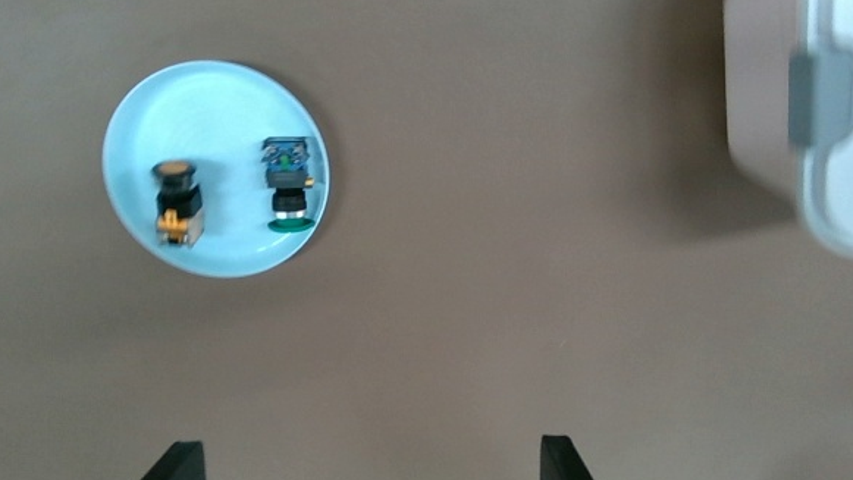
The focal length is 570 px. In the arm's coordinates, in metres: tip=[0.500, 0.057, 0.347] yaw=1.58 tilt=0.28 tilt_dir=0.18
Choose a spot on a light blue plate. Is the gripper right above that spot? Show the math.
Light blue plate: at (219, 100)
Spot straight below the gripper: (380, 164)
Error right in the image ~ -0.130 m
Error up in the image ~ 0.058 m
Image right, in the arm's axes = (cos(yaw), sin(yaw)) = (cos(1.58), sin(1.58)) = (-0.009, 1.000)
Image up, in the arm's axes = (-sin(yaw), cos(yaw)) = (-1.000, -0.009)
Move = error right * image right + error up * image up = -0.130 * (-0.009, 1.000) + 0.058 * (-1.000, -0.009) = (-0.057, -0.131) m
Target = tip + move = (0.500, 0.057) + (-0.057, -0.131) = (0.443, -0.074) m
Distance to move = sqrt((-0.057)**2 + (-0.131)**2) = 0.143 m
Lined up (within 0.02 m)? 0.143 >= 0.02, so no
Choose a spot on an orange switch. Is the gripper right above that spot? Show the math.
Orange switch: at (176, 200)
Spot straight below the gripper: (380, 164)
Error right in the image ~ -0.166 m
Error up in the image ~ -0.016 m
Image right, in the arm's axes = (cos(yaw), sin(yaw)) = (cos(1.58), sin(1.58)) = (-0.009, 1.000)
Image up, in the arm's axes = (-sin(yaw), cos(yaw)) = (-1.000, -0.009)
Move = error right * image right + error up * image up = -0.166 * (-0.009, 1.000) + (-0.016) * (-1.000, -0.009) = (0.017, -0.166) m
Target = tip + move = (0.500, 0.057) + (0.017, -0.166) = (0.517, -0.109) m
Distance to move = sqrt(0.017**2 + (-0.166)**2) = 0.167 m
Lined up (within 0.02 m)? 0.167 >= 0.02, so no
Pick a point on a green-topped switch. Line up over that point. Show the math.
Green-topped switch: at (289, 181)
Spot straight below the gripper: (380, 164)
Error right in the image ~ -0.074 m
Error up in the image ~ -0.004 m
Image right, in the arm's axes = (cos(yaw), sin(yaw)) = (cos(1.58), sin(1.58)) = (-0.009, 1.000)
Image up, in the arm's axes = (-sin(yaw), cos(yaw)) = (-1.000, -0.009)
Move = error right * image right + error up * image up = -0.074 * (-0.009, 1.000) + (-0.004) * (-1.000, -0.009) = (0.005, -0.074) m
Target = tip + move = (0.500, 0.057) + (0.005, -0.074) = (0.505, -0.017) m
Distance to move = sqrt(0.005**2 + (-0.074)**2) = 0.074 m
Lined up already (within 0.02 m)? 0.074 >= 0.02, so no
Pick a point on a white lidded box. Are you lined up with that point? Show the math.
White lidded box: at (819, 82)
Spot straight below the gripper: (380, 164)
Error right in the image ~ 0.267 m
Error up in the image ~ 0.080 m
Image right, in the arm's axes = (cos(yaw), sin(yaw)) = (cos(1.58), sin(1.58)) = (-0.009, 1.000)
Image up, in the arm's axes = (-sin(yaw), cos(yaw)) = (-1.000, -0.009)
Move = error right * image right + error up * image up = 0.267 * (-0.009, 1.000) + 0.080 * (-1.000, -0.009) = (-0.082, 0.266) m
Target = tip + move = (0.500, 0.057) + (-0.082, 0.266) = (0.418, 0.323) m
Distance to move = sqrt((-0.082)**2 + 0.266**2) = 0.278 m
Lined up (within 0.02 m)? 0.278 >= 0.02, so no
